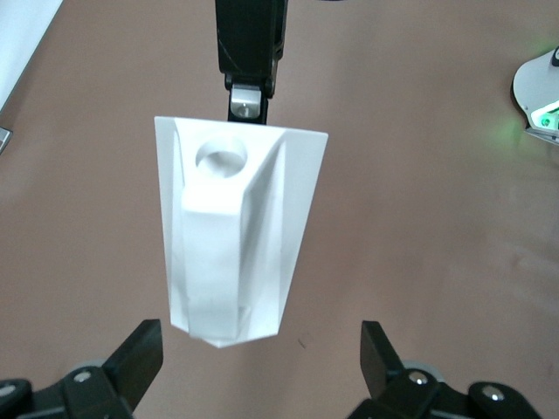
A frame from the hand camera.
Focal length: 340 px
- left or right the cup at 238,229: Left.
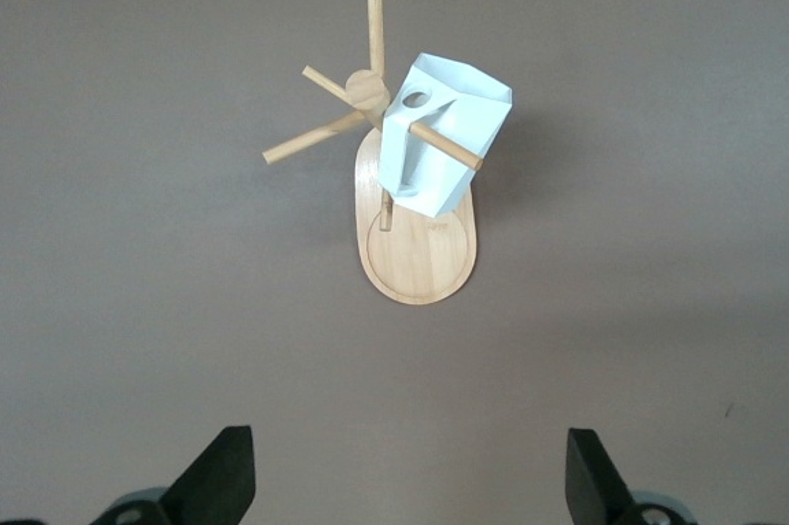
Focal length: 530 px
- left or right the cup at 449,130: Right.
